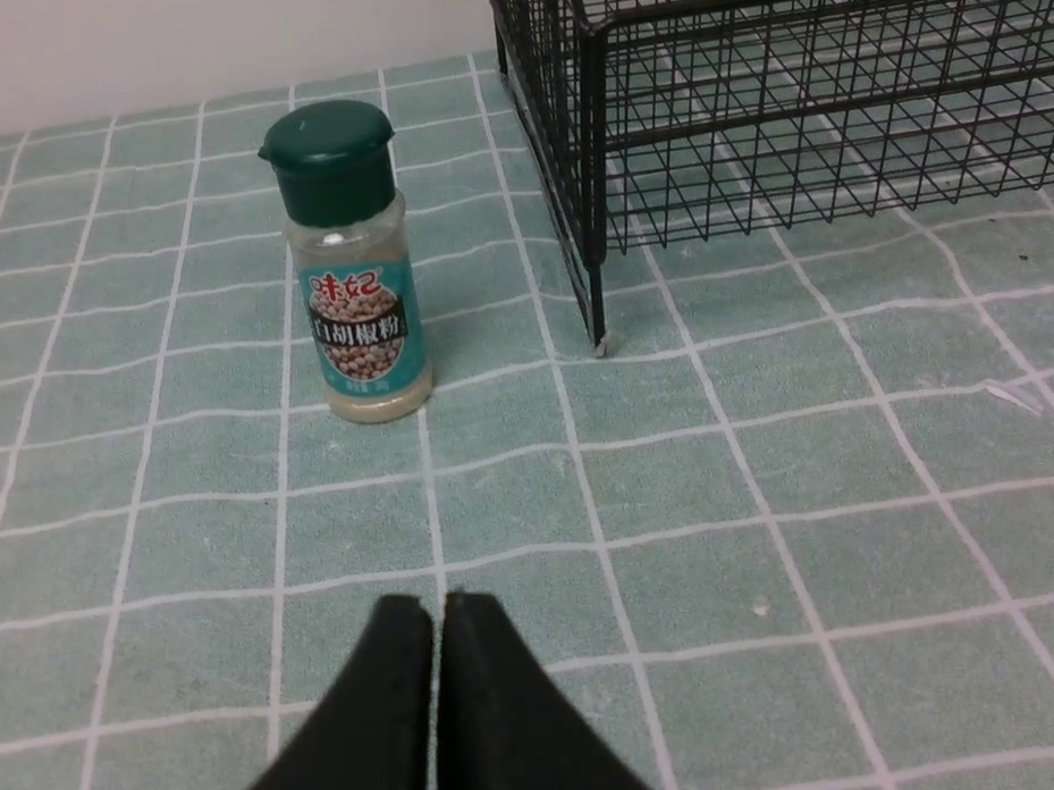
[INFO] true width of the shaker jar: 3.4 centimeters
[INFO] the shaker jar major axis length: 10.5 centimeters
